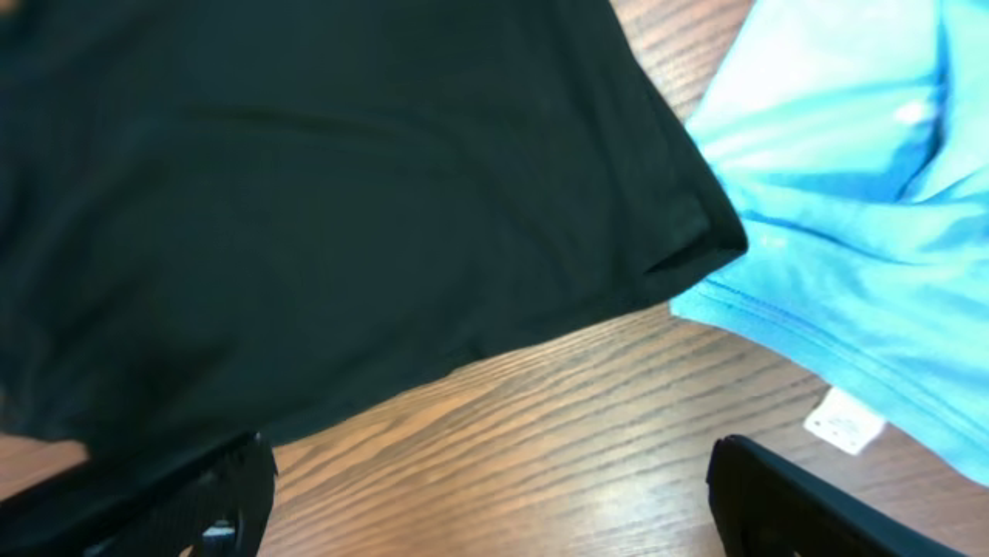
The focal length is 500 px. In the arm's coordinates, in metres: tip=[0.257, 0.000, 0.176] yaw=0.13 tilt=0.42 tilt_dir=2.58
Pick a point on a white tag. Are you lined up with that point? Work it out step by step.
White tag: at (842, 423)
Going straight down, the gripper lands at: (604, 287)
Error right in the image ≈ 0.117 m
Error up in the image ≈ -0.060 m
Image right, in the arm's axes = (cos(yaw), sin(yaw)) = (cos(0.13), sin(0.13)) = (0.992, 0.130)
Image up, in the arm's axes = (-sin(yaw), cos(yaw)) = (-0.130, 0.992)
Move = error right × image right + error up × image up = 0.117 × (0.992, 0.130) + (-0.060) × (-0.130, 0.992) = (0.124, -0.044) m
New position = tip + move = (0.257, 0.000) + (0.124, -0.044) = (0.381, -0.044) m
Length of the move = √(0.124² + (-0.044)²) = 0.132 m
Lined up (within 0.02 m)? 0.132 ≥ 0.02, so no
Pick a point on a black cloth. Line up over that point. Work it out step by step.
Black cloth: at (345, 192)
Going straight down, the gripper lands at: (604, 287)
Error right in the image ≈ -0.164 m
Error up in the image ≈ 0.049 m
Image right, in the arm's axes = (cos(yaw), sin(yaw)) = (cos(0.13), sin(0.13)) = (0.992, 0.130)
Image up, in the arm's axes = (-sin(yaw), cos(yaw)) = (-0.130, 0.992)
Move = error right × image right + error up × image up = -0.164 × (0.992, 0.130) + 0.049 × (-0.130, 0.992) = (-0.169, 0.027) m
New position = tip + move = (0.257, 0.000) + (-0.169, 0.027) = (0.088, 0.027) m
Length of the move = √((-0.169)² + 0.027²) = 0.171 m
Already lined up (within 0.02 m)? 0.171 ≥ 0.02, so no
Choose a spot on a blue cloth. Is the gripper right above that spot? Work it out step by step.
Blue cloth: at (839, 124)
Going straight down, the gripper lands at: (604, 287)
Error right in the image ≈ 0.100 m
Error up in the image ≈ 0.081 m
Image right, in the arm's axes = (cos(yaw), sin(yaw)) = (cos(0.13), sin(0.13)) = (0.992, 0.130)
Image up, in the arm's axes = (-sin(yaw), cos(yaw)) = (-0.130, 0.992)
Move = error right × image right + error up × image up = 0.100 × (0.992, 0.130) + 0.081 × (-0.130, 0.992) = (0.089, 0.093) m
New position = tip + move = (0.257, 0.000) + (0.089, 0.093) = (0.346, 0.093) m
Length of the move = √(0.089² + 0.093²) = 0.129 m
Lined up (within 0.02 m)? 0.129 ≥ 0.02, so no
